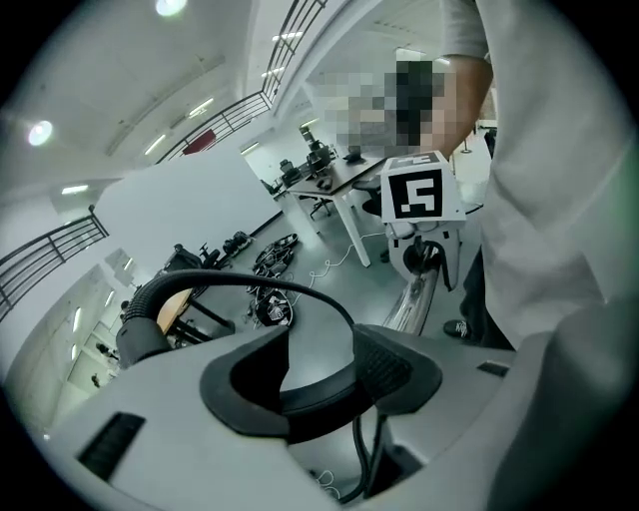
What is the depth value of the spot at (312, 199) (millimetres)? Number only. 3421
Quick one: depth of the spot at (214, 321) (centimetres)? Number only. 191.1
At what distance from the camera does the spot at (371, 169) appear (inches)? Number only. 37.0
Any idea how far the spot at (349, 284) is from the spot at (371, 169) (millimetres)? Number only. 945
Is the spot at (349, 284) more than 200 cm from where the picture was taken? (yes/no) No.
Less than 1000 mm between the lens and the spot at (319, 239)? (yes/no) No.
